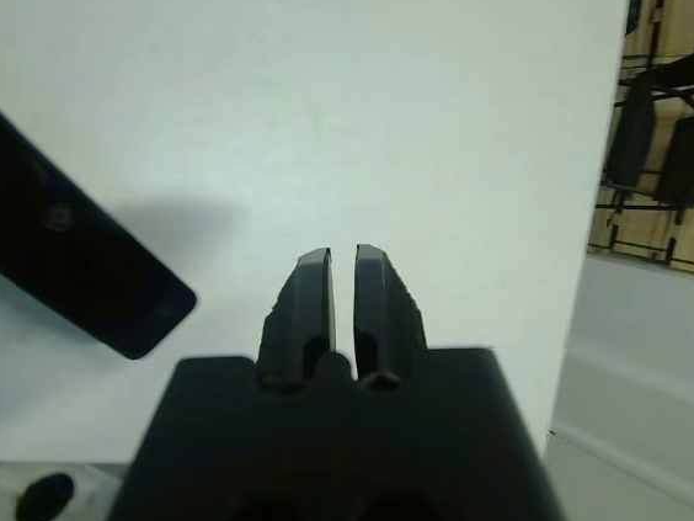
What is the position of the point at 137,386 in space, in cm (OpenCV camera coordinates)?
(-7.5, 4.5, 12.8)

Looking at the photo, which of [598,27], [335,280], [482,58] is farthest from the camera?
[598,27]

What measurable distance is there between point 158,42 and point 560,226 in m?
0.375

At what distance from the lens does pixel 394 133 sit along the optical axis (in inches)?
7.31

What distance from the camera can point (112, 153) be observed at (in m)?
0.109

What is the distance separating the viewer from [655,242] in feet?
6.793

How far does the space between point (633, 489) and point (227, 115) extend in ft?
10.367

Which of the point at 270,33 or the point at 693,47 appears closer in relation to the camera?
the point at 270,33

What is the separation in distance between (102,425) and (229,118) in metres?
0.116

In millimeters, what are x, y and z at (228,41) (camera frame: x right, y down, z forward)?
(-40, -74, 124)

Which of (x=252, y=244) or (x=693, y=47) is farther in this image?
(x=693, y=47)

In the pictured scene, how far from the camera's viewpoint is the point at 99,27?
0.100m

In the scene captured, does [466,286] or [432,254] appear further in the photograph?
[466,286]

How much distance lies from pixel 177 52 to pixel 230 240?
6.3 cm

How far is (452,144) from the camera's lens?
0.219m

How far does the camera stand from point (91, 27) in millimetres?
99

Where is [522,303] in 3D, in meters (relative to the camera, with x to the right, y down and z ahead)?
(0.169, 0.042, 0.352)

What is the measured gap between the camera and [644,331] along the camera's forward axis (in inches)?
83.29

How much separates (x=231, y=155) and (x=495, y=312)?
0.863 ft

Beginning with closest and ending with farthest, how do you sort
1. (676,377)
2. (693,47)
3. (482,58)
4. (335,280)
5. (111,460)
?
1. (111,460)
2. (335,280)
3. (482,58)
4. (693,47)
5. (676,377)

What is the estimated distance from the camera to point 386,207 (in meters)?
0.194

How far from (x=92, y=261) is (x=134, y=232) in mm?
22

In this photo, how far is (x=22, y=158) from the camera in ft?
0.278
